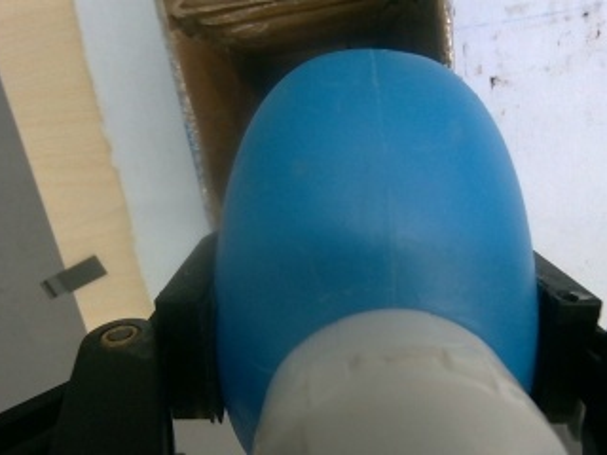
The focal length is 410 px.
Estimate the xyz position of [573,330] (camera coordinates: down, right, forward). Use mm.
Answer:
(19, 49, 72)

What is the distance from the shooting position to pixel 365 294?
0.216ft

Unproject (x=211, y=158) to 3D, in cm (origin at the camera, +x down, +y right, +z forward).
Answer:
(-2.9, -3.8, 17.3)

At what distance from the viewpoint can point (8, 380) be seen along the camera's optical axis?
109.2 cm

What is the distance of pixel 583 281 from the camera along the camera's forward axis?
341 mm

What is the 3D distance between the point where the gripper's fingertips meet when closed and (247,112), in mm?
152

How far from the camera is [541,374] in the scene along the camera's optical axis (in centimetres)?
7.6

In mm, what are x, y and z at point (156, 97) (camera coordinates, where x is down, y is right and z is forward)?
(-101, -114, 320)

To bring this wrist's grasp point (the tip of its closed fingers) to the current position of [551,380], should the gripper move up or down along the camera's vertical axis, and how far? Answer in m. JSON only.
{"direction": "down", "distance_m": 0.022}

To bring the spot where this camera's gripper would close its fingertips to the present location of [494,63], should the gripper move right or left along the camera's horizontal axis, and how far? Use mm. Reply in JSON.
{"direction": "right", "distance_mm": 128}

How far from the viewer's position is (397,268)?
0.066m

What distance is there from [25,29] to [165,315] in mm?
355

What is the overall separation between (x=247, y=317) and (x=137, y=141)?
29.8 cm

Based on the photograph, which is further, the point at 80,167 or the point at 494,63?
the point at 80,167

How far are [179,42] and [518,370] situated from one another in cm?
15.5

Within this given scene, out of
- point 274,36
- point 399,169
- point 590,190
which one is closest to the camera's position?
point 399,169

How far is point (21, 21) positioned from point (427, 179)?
375mm

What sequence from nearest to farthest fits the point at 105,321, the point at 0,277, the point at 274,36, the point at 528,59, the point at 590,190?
1. the point at 274,36
2. the point at 528,59
3. the point at 590,190
4. the point at 105,321
5. the point at 0,277

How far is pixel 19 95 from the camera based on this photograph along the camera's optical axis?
33.5cm

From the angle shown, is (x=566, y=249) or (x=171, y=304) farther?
(x=566, y=249)

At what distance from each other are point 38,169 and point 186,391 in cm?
35.1

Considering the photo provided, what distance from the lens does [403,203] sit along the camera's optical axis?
0.224ft

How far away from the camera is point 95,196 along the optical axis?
35.3 cm

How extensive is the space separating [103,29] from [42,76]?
0.067 m

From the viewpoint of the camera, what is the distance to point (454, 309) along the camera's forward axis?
0.217ft

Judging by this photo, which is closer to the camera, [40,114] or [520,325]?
[520,325]

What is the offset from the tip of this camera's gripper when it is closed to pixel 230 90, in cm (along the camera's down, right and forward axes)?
(-7.7, -5.1, 9.9)
